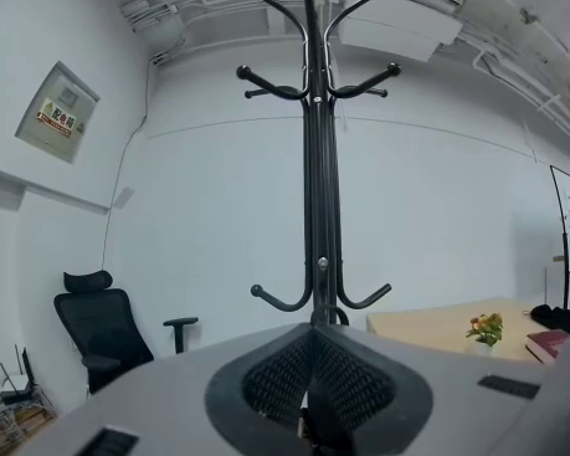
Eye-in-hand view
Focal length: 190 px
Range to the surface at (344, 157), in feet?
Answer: 4 ft from the camera.
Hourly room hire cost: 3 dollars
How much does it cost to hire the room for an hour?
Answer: Hiring the room costs 3 dollars an hour.
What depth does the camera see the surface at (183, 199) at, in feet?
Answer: The camera is 4 ft from the surface at (183, 199).
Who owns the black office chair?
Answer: I can't tell from the photo who owns the chair.
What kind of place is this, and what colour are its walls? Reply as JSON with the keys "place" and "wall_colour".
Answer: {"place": "indoor room, like an office", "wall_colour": "white"}
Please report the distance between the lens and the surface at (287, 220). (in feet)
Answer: Maybe 4 ft.
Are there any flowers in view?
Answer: Yes, there is a small bunch of flowers on the right.
